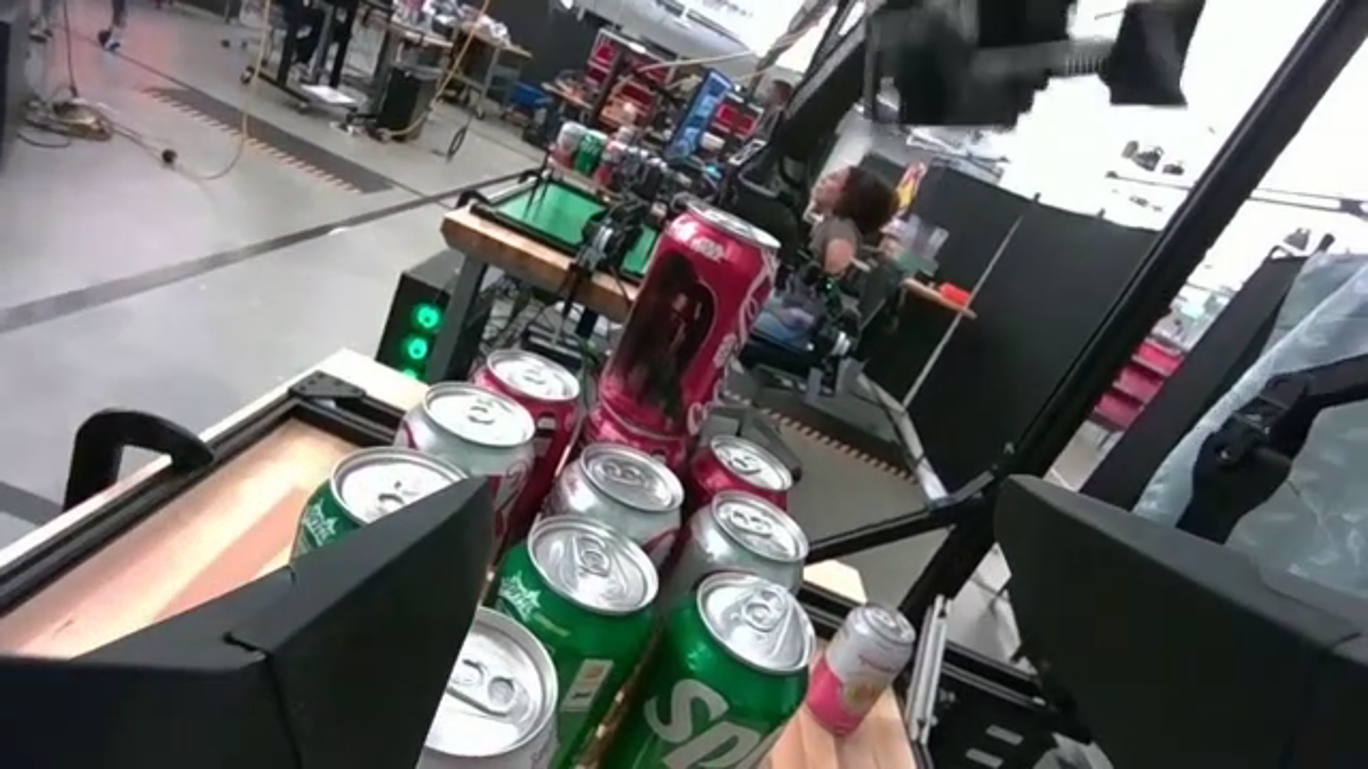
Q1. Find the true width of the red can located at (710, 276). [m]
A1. 0.061 m

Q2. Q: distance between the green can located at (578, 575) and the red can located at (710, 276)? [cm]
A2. 16.5 cm

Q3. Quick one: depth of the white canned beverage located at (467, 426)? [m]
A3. 0.317 m

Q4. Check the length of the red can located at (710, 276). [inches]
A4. 4.8 in

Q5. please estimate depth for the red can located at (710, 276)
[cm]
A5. 35.1 cm

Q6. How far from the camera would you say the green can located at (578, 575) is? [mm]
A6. 259 mm

